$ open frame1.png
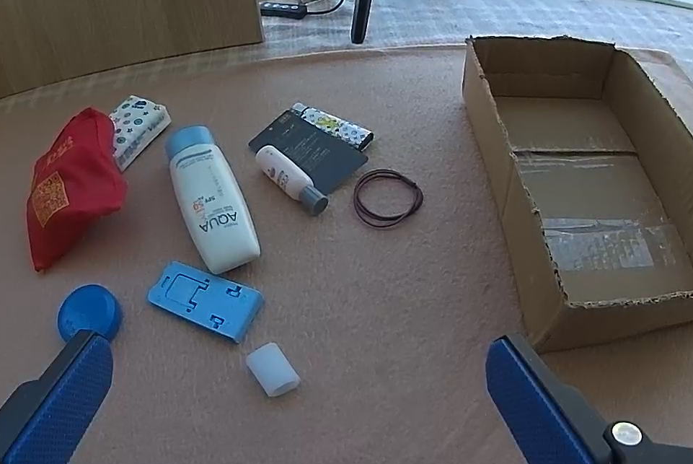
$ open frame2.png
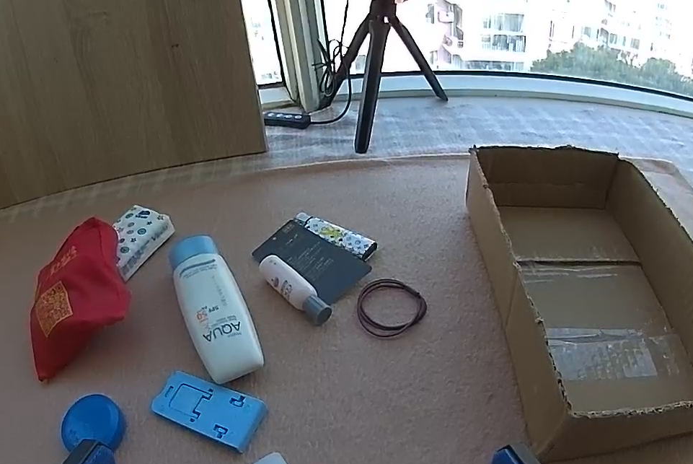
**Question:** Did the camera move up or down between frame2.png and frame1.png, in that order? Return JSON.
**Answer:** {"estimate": "down"}

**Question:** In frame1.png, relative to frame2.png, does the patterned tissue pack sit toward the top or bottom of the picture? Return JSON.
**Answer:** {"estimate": "top"}

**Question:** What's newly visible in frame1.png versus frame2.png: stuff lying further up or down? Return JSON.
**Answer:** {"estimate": "down"}

